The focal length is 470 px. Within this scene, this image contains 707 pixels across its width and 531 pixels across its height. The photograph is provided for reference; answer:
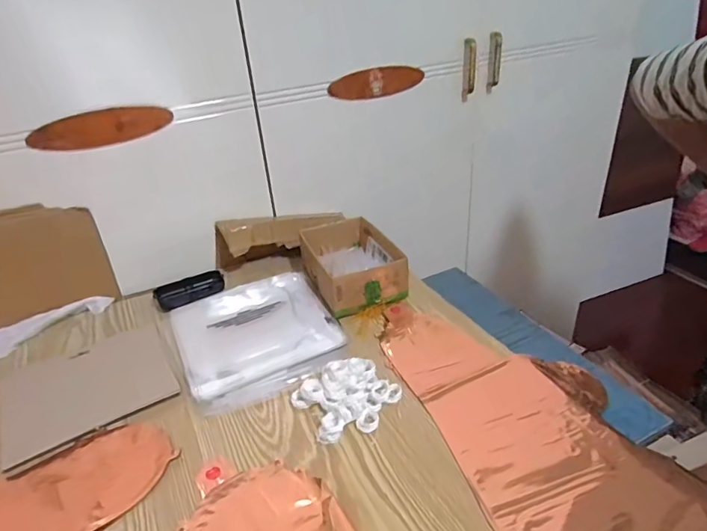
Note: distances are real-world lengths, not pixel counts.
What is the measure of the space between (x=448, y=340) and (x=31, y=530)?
1.666 ft

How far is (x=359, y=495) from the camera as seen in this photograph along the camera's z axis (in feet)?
1.535

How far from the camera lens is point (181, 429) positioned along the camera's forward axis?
550 millimetres

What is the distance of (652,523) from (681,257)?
94.04 inches

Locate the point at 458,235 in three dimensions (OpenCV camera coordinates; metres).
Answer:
(0.260, -0.073, 1.170)

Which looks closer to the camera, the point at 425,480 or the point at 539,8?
the point at 425,480

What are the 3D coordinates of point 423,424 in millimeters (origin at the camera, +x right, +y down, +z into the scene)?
(79, 181, 538)

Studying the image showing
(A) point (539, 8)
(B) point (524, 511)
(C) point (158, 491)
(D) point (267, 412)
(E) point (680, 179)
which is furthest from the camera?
(E) point (680, 179)

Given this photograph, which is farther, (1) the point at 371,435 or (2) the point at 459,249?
(2) the point at 459,249

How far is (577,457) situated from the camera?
487 mm

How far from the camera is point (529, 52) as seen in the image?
1594mm

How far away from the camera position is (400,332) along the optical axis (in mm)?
679

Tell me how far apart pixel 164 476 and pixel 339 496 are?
0.624ft

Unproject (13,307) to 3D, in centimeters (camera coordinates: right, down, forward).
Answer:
(-55.7, 6.8, 77.5)

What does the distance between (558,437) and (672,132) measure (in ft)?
1.842

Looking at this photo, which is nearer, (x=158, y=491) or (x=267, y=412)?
(x=158, y=491)

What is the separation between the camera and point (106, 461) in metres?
0.515

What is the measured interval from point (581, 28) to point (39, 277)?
61.06 inches

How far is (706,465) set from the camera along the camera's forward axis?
709 mm

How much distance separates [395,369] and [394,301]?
0.143 meters

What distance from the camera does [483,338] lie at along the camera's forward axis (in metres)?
0.655

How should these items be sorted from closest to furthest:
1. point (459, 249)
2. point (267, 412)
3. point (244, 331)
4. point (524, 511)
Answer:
1. point (524, 511)
2. point (267, 412)
3. point (244, 331)
4. point (459, 249)

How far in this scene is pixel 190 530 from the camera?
444 millimetres
